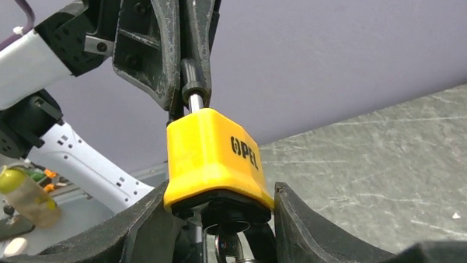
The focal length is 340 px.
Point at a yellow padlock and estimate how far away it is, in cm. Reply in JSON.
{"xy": [217, 195], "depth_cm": 11.5}
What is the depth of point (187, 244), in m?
0.636
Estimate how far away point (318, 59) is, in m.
0.747
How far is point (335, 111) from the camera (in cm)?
83.5
